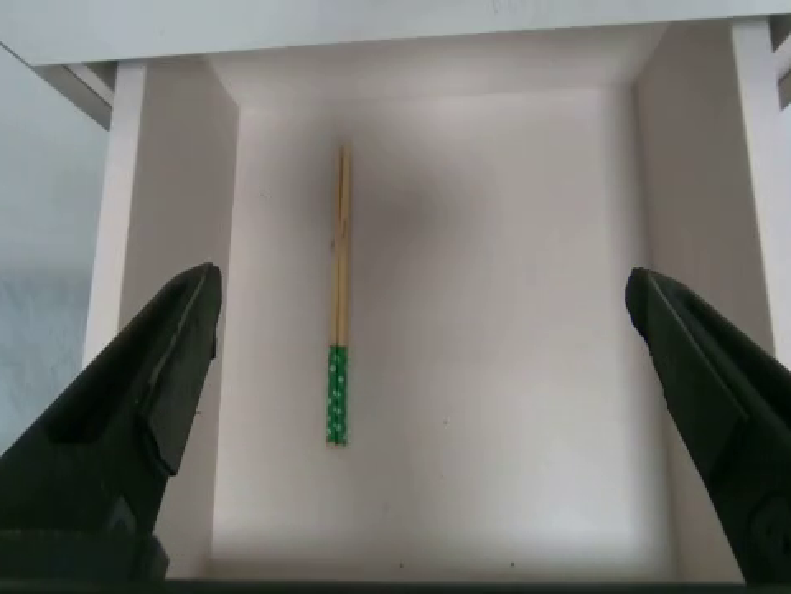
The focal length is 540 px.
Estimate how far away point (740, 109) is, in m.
0.270
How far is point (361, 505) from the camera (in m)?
0.387
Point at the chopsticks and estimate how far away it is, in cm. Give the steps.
Position in the image: (340, 297)
Endpoints: (336, 444), (342, 146)
Span in the image = sqrt((342 - 336)^2 + (444 - 146)^2) = 298 px
True span: about 22.7 cm
Distance = focal length * true span / span in the image = 540 * 22.7 / 298 = 41.1 cm
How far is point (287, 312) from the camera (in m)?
0.411
